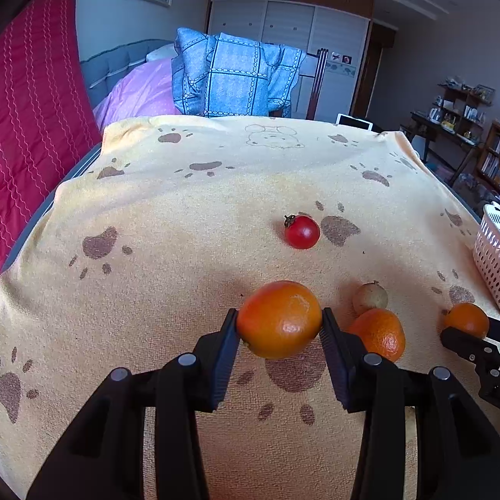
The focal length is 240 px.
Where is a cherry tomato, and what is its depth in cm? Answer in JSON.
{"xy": [302, 231], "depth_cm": 19.3}
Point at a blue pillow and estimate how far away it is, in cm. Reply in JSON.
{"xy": [235, 77], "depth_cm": 48.7}
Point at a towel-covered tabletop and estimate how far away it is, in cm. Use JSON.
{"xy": [190, 215], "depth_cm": 20.7}
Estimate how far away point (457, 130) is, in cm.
182.3
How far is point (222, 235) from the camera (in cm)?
19.9
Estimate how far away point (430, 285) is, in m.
0.199
